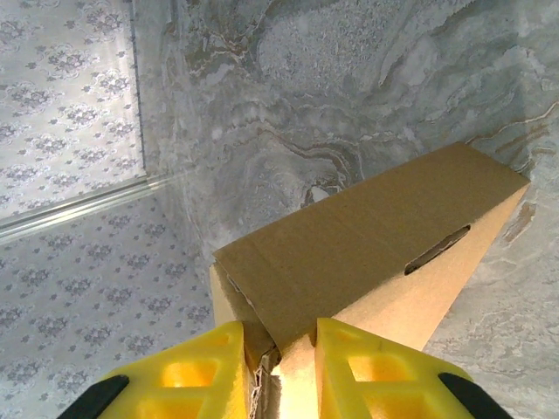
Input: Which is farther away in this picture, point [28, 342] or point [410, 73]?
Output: Comparing point [28, 342] with point [410, 73], the object at greater depth is point [28, 342].
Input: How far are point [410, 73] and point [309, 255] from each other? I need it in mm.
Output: The distance separating point [410, 73] and point [309, 255] is roughly 127 mm.
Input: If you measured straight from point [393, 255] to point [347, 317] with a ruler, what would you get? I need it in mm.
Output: Measured point to point, point [393, 255] and point [347, 317] are 26 mm apart.
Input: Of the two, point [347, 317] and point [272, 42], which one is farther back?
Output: Out of point [347, 317] and point [272, 42], the one further from the camera is point [272, 42].
